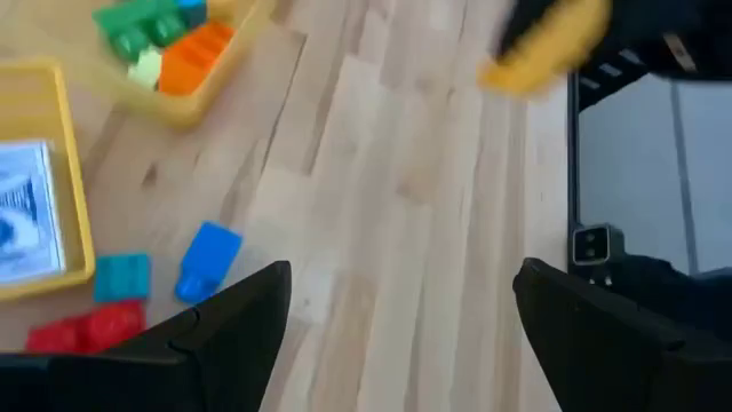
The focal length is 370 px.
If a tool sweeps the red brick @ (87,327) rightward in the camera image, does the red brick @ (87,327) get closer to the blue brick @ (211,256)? Yes.
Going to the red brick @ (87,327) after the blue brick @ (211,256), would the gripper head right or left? Left.
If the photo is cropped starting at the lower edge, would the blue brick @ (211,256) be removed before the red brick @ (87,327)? No.
